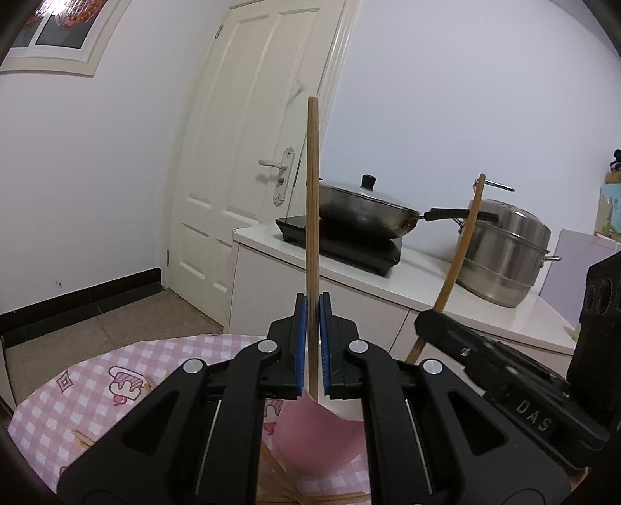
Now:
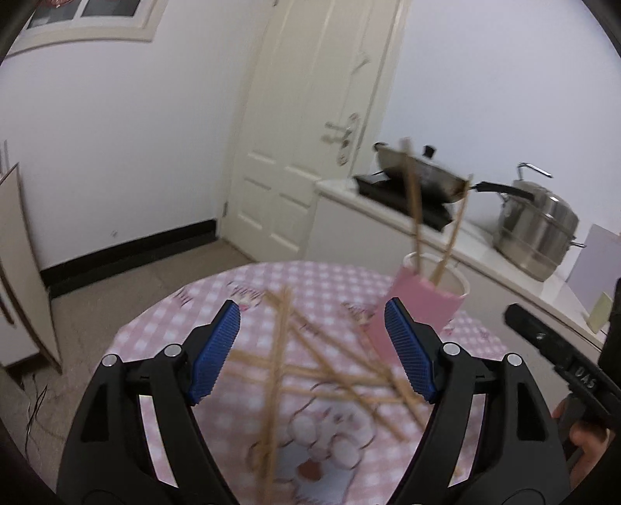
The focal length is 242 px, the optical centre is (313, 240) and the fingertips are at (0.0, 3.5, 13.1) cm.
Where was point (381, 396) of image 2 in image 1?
out of view
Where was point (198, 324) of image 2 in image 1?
[74, 417]
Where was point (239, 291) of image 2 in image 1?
[120, 379]
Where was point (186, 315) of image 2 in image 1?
[65, 404]
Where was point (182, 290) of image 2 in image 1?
[66, 372]
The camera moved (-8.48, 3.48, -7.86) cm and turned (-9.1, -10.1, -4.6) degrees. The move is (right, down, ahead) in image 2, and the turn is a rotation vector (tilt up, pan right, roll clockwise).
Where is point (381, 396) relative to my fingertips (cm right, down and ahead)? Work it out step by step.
In image 1: out of view, so can't triangulate
Estimated depth ≈ 19.6 cm
Right of the camera ≈ 6.8 cm
Down from the camera ≈ 15.5 cm
From the fingertips = (right, down, depth) - fingertips = (6.8, 15.5, 19.6) - (0.0, 3.5, 13.1) = (6.8, 12.0, 6.5) cm
Is that point where the fingertips would close? no
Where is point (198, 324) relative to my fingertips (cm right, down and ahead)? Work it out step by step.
In image 1: (74, 417)
Lens distortion: too large to triangulate
Estimated depth ≈ 22.1 cm
Right of the camera ≈ -12.0 cm
Down from the camera ≈ 8.7 cm
From the fingertips = (right, down, depth) - fingertips = (-12.0, 8.7, 22.1) - (0.0, 3.5, 13.1) = (-12.0, 5.2, 9.0) cm
Is that point where the fingertips would close? no
